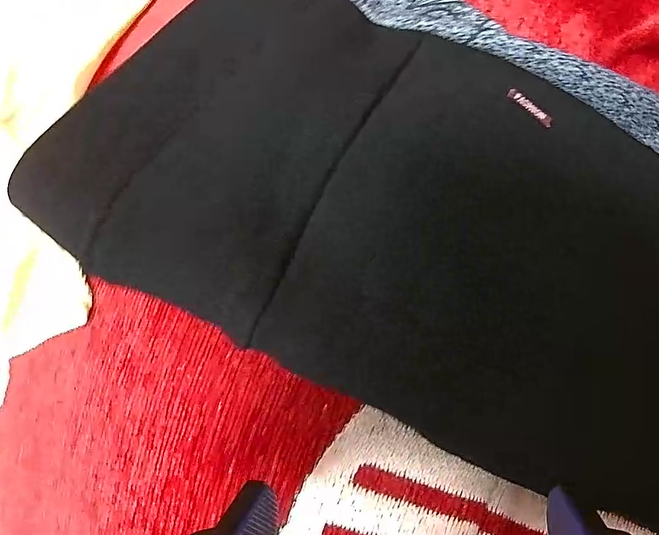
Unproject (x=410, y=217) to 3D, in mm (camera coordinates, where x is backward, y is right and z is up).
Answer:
(-163, 29, 19)

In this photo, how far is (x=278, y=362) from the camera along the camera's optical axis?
15.1cm

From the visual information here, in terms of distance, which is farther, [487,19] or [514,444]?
[487,19]

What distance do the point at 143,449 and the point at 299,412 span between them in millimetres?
63

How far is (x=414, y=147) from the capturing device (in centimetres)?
17.3

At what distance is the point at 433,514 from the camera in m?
0.131

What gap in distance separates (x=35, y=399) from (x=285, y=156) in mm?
147

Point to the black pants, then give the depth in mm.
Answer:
(481, 251), 158 mm

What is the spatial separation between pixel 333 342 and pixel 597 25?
274mm

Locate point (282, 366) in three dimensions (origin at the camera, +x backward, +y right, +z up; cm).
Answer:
(-15.1, -1.7, -3.3)

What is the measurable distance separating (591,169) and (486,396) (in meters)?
0.111

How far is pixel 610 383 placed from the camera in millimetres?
136

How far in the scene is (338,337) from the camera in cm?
14.9

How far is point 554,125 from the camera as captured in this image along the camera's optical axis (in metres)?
0.172

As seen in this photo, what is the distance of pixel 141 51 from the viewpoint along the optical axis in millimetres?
193

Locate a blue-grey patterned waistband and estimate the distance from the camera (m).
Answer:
[554, 70], 0.180 m

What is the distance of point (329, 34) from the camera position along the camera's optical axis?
188mm
